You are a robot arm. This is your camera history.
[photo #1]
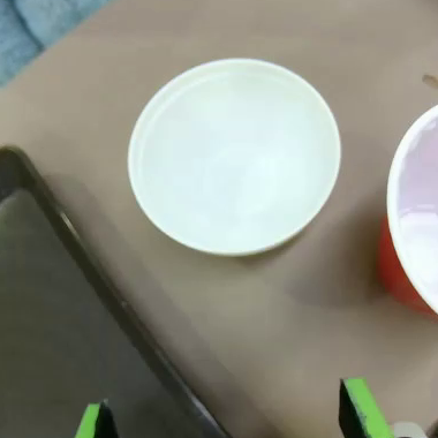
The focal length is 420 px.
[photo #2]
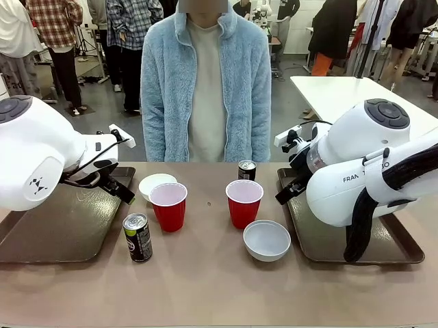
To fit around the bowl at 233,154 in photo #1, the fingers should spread 11.8 cm.
